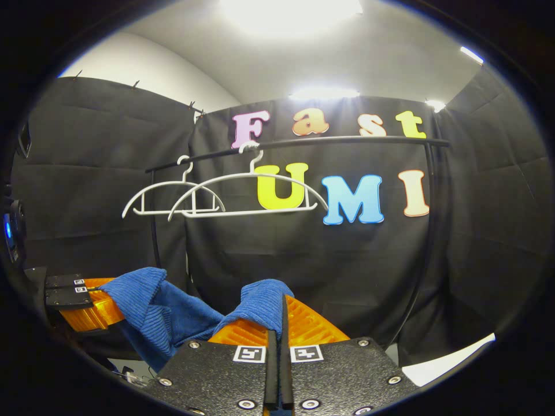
Q1. what depth is the spot at column 285, row 95 at
A1. 2.385 m

Q2. Which one is closer to the lens, the spot at column 273, row 108 or the spot at column 139, row 132, in this image?
A2. the spot at column 139, row 132

Q3. Using depth, how far is the spot at column 139, row 132 from the spot at column 225, row 167?
A3. 0.637 m

Q4. Distance from camera to the spot at column 225, row 167: does it exceed 2 m?
A4. no

Q5. I'd like the distance from the camera to the spot at column 374, row 126.
A5. 0.931 m

Q6. distance camera the spot at column 226, row 268
A6. 1.008 m

